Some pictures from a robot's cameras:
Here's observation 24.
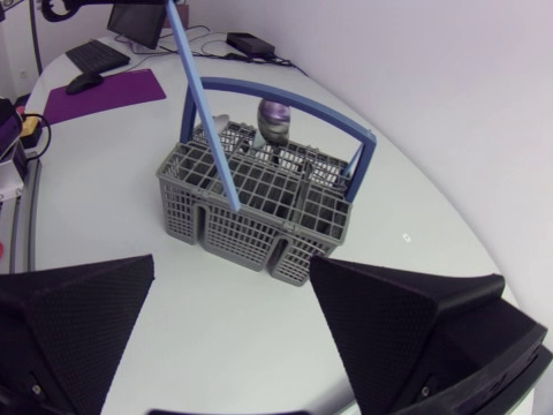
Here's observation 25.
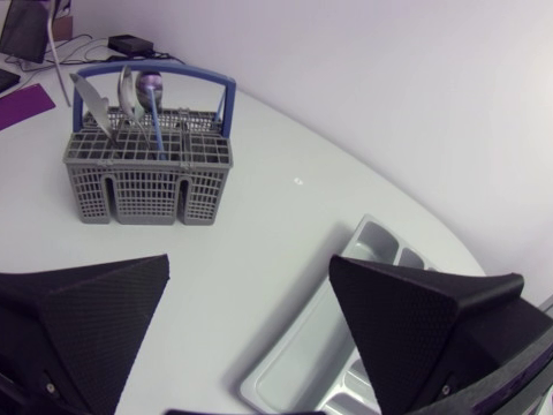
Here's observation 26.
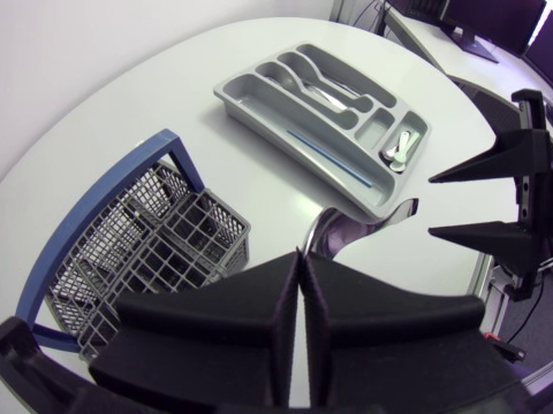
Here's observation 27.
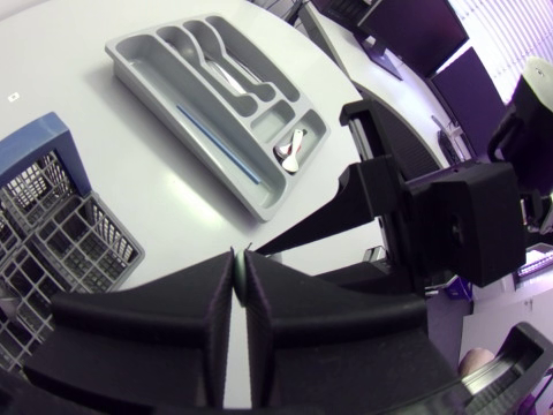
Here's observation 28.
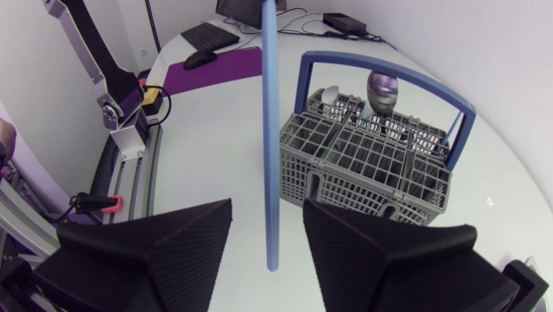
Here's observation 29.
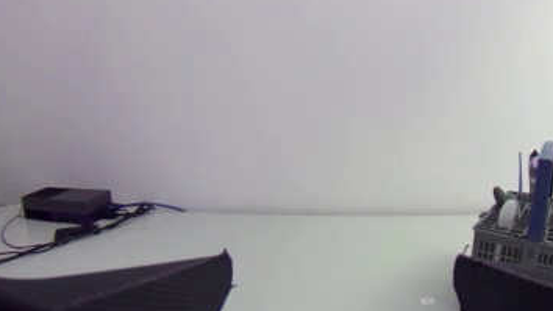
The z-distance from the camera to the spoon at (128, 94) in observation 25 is 24.3cm.
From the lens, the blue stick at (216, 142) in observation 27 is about 38.2cm away.
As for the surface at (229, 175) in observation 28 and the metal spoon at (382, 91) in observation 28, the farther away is the surface at (229, 175) in observation 28.
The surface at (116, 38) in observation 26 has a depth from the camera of 44.6cm.
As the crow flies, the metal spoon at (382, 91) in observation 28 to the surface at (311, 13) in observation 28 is 127.1cm.
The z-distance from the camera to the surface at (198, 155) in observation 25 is 31.5cm.
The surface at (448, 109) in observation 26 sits 55.6cm from the camera.
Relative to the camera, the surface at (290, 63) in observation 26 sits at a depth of 51.6cm.
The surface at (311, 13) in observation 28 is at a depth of 122.2cm.
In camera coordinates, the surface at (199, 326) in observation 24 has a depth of 28.3cm.
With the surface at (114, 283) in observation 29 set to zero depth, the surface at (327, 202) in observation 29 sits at 74.5cm.
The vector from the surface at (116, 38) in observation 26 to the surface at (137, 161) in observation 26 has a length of 55.3cm.
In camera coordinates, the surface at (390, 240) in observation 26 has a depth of 37.9cm.
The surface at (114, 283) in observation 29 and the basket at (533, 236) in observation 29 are 37.8cm apart.
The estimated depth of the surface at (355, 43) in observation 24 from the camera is 70.7cm.
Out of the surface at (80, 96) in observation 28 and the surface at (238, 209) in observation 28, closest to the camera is the surface at (238, 209) in observation 28.
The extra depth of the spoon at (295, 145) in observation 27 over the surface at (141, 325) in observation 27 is 43.3cm.
